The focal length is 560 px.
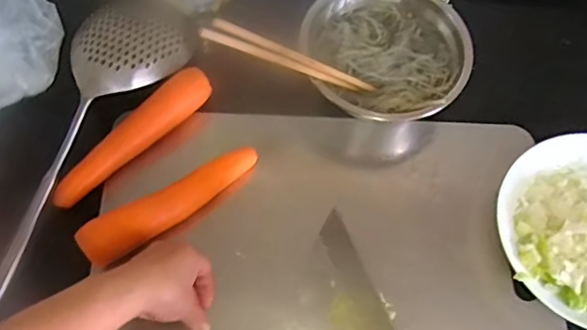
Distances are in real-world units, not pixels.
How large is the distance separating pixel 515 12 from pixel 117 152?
1.592ft

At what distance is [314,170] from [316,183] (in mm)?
15

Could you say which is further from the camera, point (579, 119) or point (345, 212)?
point (579, 119)

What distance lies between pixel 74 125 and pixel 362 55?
0.301 meters

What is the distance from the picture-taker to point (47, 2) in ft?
1.958

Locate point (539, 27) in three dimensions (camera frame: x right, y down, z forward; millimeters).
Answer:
(281, -156, 679)

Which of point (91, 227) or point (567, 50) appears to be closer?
point (91, 227)

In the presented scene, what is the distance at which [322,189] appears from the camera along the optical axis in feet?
1.895

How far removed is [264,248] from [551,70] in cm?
39.1

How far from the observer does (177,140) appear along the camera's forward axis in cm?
57.4

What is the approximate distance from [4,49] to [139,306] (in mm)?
330

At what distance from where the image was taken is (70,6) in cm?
74.3

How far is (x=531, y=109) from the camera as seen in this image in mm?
660

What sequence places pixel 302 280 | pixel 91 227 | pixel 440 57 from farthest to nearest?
pixel 440 57 > pixel 302 280 > pixel 91 227

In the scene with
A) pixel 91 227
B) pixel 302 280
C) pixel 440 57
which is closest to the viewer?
pixel 91 227

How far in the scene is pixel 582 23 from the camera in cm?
66.9

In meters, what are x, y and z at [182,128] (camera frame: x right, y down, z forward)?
(-0.117, -0.037, 0.576)

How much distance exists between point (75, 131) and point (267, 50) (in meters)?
0.203

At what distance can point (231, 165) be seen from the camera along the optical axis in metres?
0.550

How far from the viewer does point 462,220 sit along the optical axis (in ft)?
1.850

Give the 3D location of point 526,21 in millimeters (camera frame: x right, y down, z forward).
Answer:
(268, -165, 684)

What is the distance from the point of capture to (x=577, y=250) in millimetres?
525

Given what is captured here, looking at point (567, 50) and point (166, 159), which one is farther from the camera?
point (567, 50)
